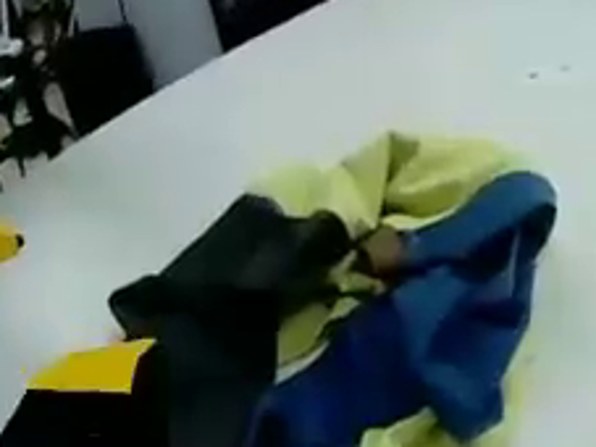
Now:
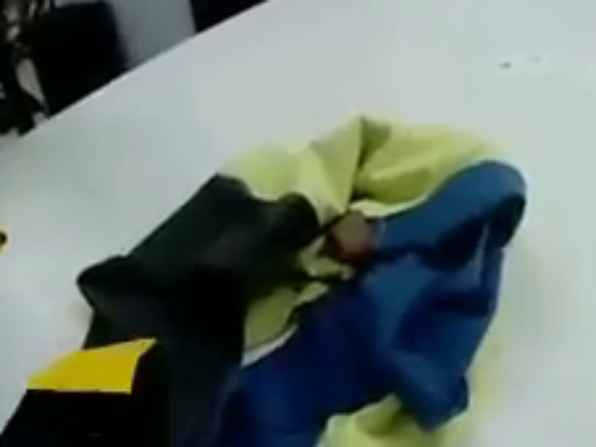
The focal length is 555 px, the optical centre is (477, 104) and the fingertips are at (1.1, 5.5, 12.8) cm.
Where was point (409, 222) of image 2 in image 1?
[440, 235]
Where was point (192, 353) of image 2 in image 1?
[225, 371]
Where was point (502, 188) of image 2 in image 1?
[533, 197]
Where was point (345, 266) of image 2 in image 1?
[377, 281]
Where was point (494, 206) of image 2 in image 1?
[525, 216]
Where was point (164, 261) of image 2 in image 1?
[196, 280]
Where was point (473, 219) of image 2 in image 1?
[504, 230]
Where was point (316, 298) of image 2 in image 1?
[348, 313]
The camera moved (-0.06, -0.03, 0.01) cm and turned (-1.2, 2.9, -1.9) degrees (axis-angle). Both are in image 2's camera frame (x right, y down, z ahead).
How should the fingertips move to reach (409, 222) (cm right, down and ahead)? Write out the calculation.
In image 1: (440, 235)
Lens distortion: small
With the camera's turn undone = (440, 235) rotated by (1.2, -2.9, 1.9) degrees = (408, 222)
Parallax in x = 408 - 409 = -1 px, too small to triangulate
Depth ~ 24.5 cm
Right of the camera = (x - centre x) * depth / focal length = (409 - 477) * 24.5 / 555 = -3.0 cm
Down from the camera = (y - centre y) * depth / focal length = (222 - 104) * 24.5 / 555 = 5.2 cm
From the fingertips = (right, down, depth) - fingertips = (-3.0, 5.2, 24.5) - (1.1, 5.5, 12.8) = (-4.1, -0.3, 11.7) cm
If I closed now, would that point be between the fingertips? no
